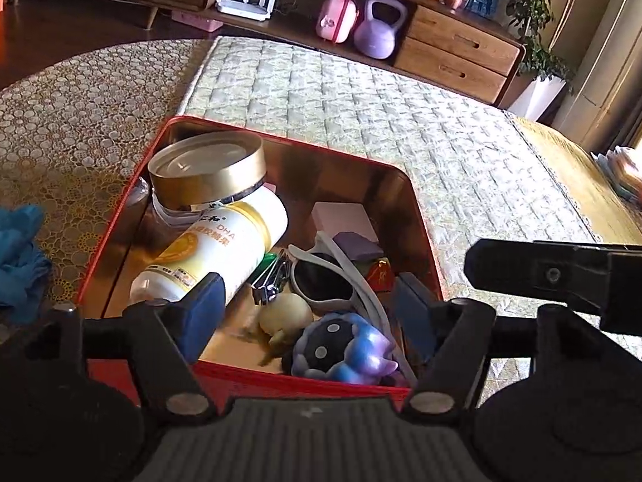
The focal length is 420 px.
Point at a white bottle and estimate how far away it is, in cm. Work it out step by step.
Pixel: (229, 241)
Edge pixels: (185, 231), (239, 287)
Size in pixels = √((239 - 185)² + (287 - 231)²) = 78 px
Real size ≈ 4.2 cm
Distance from the camera = focal length × real size / size in pixels = 420 × 4.2 / 78 = 22.6 cm
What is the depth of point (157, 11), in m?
1.834
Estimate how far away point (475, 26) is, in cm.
154.7
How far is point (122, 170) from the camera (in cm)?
31.8
